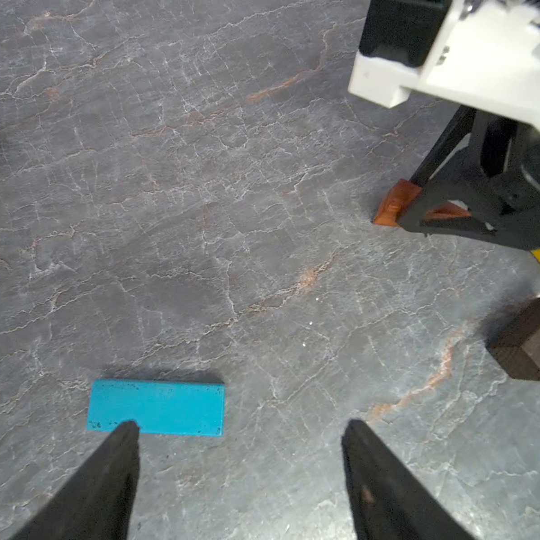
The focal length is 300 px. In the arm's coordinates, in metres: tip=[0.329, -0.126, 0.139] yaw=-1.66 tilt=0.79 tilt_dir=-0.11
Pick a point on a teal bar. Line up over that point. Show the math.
Teal bar: at (169, 407)
Going straight down, the gripper lands at: (233, 401)
Offset right in the picture ≈ -0.042 m
Offset up in the picture ≈ -0.003 m
Picture right, in the arm's axes = (cos(yaw), sin(yaw)) = (cos(-1.66), sin(-1.66)) = (-0.089, -0.996)
Picture up, in the arm's axes = (-sin(yaw), cos(yaw)) = (0.996, -0.089)
Move = offset right * picture right + offset up * picture up = -0.042 * (-0.089, -0.996) + (-0.003) * (0.996, -0.089) = (0.001, 0.042) m
Target = tip + move = (0.329, -0.126) + (0.001, 0.042) = (0.330, -0.084) m
Length of the move = sqrt(0.001^2 + 0.042^2) = 0.042 m
Already lined up (within 0.02 m)? 0.042 >= 0.02, so no
